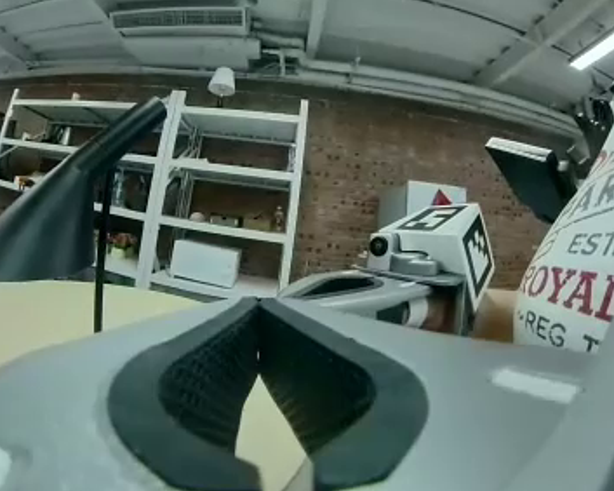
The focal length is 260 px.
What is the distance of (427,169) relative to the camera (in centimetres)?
240.9

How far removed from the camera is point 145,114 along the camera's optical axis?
10.23 inches

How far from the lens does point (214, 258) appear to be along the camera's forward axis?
1687 mm

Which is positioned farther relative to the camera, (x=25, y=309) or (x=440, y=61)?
(x=440, y=61)

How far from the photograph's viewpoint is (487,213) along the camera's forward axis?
251.3cm

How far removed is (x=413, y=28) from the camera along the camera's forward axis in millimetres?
1689

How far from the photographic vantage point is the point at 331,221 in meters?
2.36

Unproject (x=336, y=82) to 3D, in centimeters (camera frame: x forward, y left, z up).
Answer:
(204.4, -31.7, 140.4)

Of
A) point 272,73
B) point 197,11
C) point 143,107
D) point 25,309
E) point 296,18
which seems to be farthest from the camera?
point 272,73

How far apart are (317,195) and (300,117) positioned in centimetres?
82.1

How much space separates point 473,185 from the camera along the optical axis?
247.4 centimetres

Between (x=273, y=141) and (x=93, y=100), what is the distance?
2.14 m

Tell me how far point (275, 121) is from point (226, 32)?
925mm

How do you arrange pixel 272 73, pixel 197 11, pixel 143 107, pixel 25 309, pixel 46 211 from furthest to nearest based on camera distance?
pixel 272 73 → pixel 197 11 → pixel 25 309 → pixel 143 107 → pixel 46 211

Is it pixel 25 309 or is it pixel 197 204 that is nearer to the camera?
pixel 25 309

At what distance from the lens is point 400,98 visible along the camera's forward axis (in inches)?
91.77

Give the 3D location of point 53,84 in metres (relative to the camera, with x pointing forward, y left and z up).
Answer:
(1.822, 3.057, 1.800)

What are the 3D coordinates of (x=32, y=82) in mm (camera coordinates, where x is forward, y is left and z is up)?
(1754, 3501, 1895)

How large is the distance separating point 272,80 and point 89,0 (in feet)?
6.04

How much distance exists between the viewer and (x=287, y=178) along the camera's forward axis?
1667 mm

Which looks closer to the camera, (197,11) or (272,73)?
(197,11)

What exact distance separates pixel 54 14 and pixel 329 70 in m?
2.94

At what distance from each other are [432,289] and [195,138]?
92.67 inches
